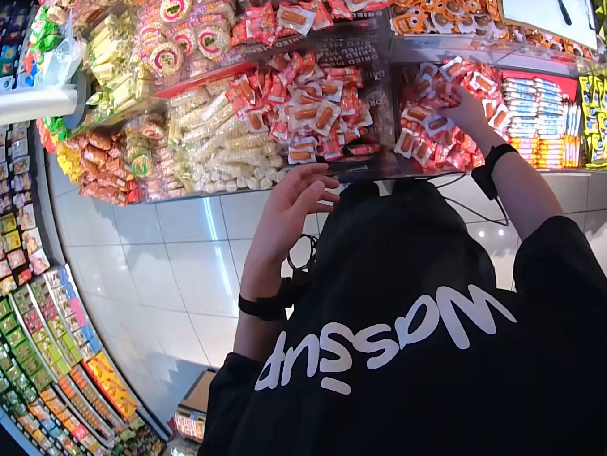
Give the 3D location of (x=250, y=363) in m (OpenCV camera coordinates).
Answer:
(-0.079, 0.188, 0.346)

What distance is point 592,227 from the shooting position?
1.160 metres

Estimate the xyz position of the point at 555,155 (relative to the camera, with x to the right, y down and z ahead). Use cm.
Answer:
(70.2, -20.1, 51.2)

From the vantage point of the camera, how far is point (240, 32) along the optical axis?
0.428 m

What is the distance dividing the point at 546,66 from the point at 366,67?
523 millimetres

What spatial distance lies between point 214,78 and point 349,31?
32.5 cm

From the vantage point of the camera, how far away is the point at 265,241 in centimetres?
33.4

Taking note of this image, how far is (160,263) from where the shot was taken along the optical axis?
1.985 metres

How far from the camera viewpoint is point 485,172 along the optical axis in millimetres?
416

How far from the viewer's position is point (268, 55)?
18.70 inches

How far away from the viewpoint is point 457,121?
18.21 inches

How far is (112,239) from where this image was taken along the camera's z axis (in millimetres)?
2028

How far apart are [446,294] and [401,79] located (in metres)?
0.576

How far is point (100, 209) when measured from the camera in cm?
192.8

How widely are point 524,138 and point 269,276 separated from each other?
711 millimetres

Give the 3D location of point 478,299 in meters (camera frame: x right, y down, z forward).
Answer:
(0.162, 0.069, 0.215)
